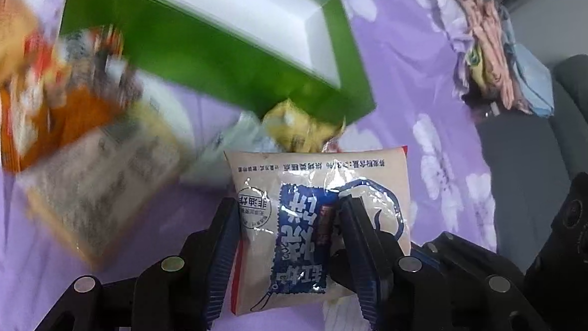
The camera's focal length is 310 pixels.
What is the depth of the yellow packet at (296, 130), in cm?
25.1
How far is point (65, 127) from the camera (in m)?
0.136
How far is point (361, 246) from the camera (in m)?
0.090
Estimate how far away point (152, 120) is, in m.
0.183
